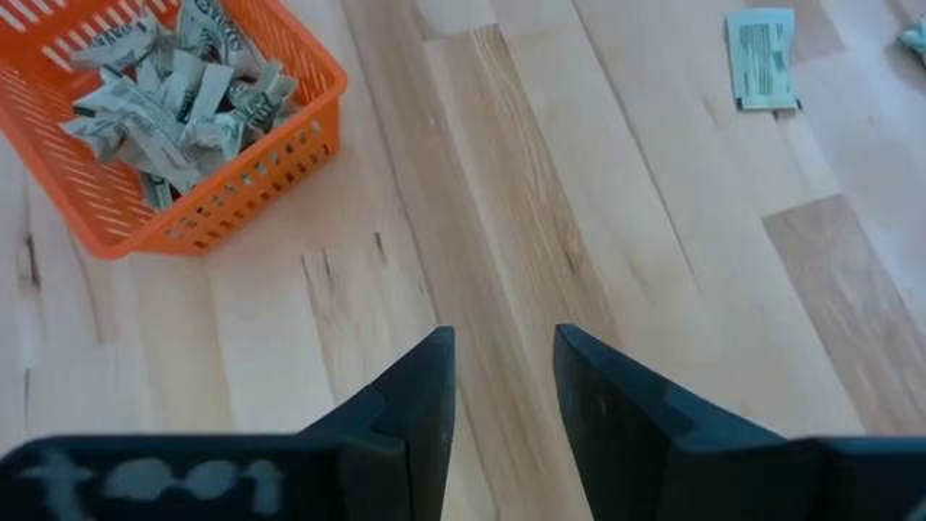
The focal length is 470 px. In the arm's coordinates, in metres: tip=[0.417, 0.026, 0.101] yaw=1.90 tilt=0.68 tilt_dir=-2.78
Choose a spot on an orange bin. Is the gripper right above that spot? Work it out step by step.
Orange bin: at (49, 28)
Where the gripper would land: (496, 385)
Gap right in the picture ≈ -0.212 m
Gap up in the picture ≈ 0.163 m
Picture right, in the arm's axes = (cos(yaw), sin(yaw)) = (cos(1.90), sin(1.90)) = (-0.323, 0.946)
Picture up, in the arm's axes = (-sin(yaw), cos(yaw)) = (-0.946, -0.323)
Move = gap right · picture right + gap up · picture up = -0.212 · (-0.323, 0.946) + 0.163 · (-0.946, -0.323) = (-0.086, -0.253) m
New position = tip + move = (0.417, 0.026) + (-0.086, -0.253) = (0.331, -0.227) m
Length of the move = √((-0.086)² + (-0.253)²) = 0.267 m
Lined up (within 0.02 m)? 0.267 ≥ 0.02, so no
